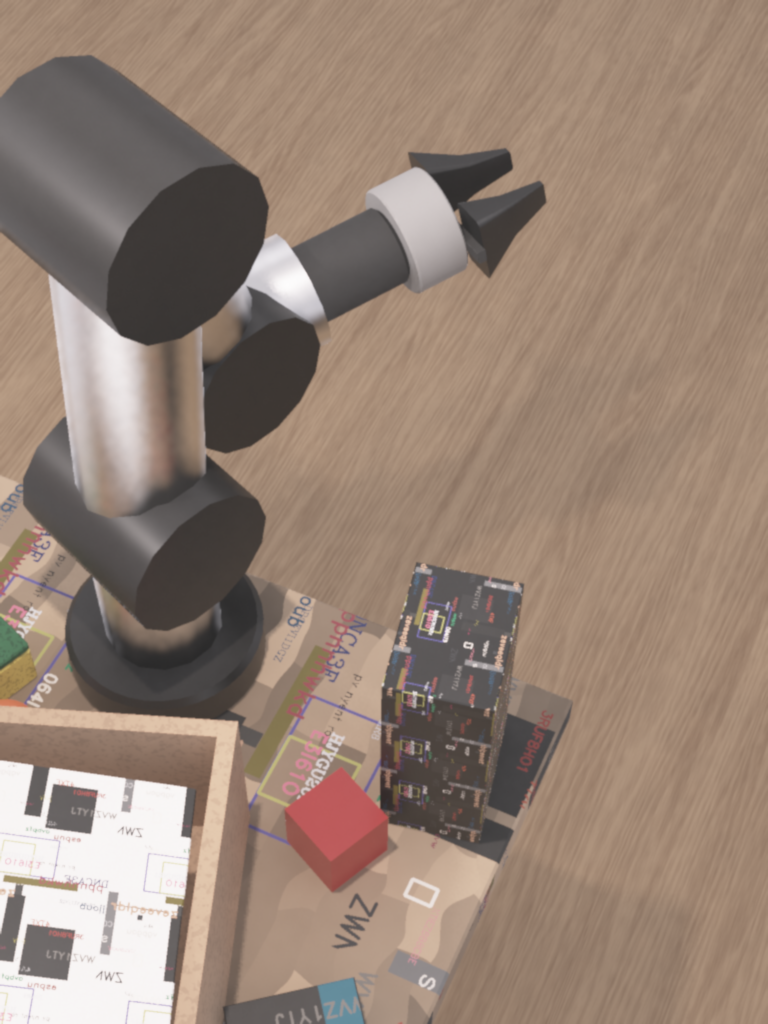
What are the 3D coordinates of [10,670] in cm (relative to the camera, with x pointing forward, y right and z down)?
(106.9, -24.1, 10.2)

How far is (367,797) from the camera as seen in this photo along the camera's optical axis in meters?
1.00

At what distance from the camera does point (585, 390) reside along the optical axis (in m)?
2.05

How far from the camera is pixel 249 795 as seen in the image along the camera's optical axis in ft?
3.44

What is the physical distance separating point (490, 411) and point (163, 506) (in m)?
1.14

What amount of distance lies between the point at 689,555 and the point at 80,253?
4.129 feet

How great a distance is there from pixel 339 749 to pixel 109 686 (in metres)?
0.15

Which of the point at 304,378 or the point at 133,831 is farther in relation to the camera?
the point at 304,378

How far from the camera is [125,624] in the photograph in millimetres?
1027

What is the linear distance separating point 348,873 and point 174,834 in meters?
0.15

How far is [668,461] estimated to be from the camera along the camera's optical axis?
1987 millimetres

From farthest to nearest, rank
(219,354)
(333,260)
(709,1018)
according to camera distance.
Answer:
(709,1018) → (333,260) → (219,354)

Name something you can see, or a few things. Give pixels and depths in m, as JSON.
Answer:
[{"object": "cube", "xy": [336, 829], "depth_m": 0.986}]

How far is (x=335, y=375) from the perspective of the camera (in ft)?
6.78

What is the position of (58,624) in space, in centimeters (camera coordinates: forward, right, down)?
(112.3, -22.1, 7.6)

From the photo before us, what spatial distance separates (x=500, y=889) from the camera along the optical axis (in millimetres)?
1658

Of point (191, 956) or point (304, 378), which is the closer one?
point (191, 956)

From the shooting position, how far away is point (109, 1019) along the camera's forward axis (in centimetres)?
82.1
